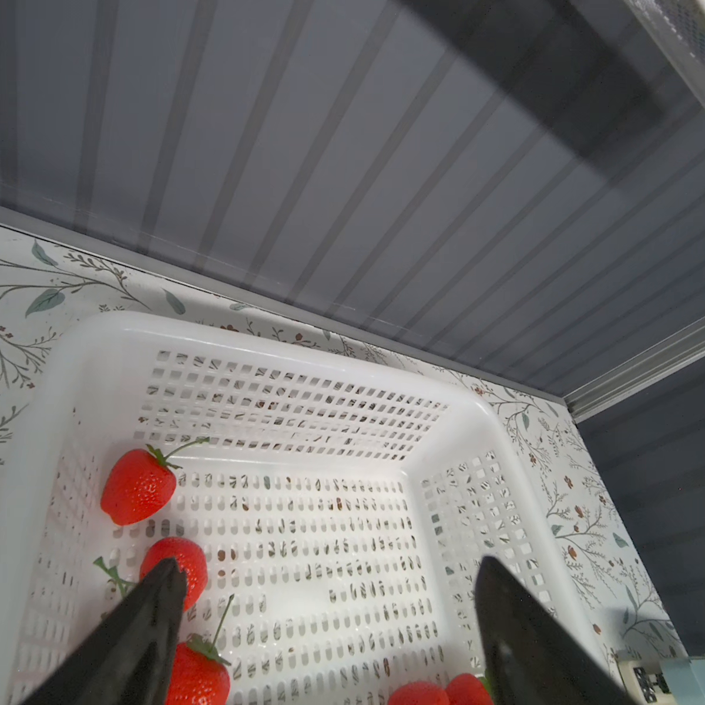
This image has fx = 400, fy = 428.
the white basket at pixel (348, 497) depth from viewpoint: 35.6cm
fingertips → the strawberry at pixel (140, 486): 18.9cm
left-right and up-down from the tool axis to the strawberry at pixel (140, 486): left 11.4cm and down 9.1cm
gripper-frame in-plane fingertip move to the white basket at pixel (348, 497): right 2.0cm and down 18.2cm
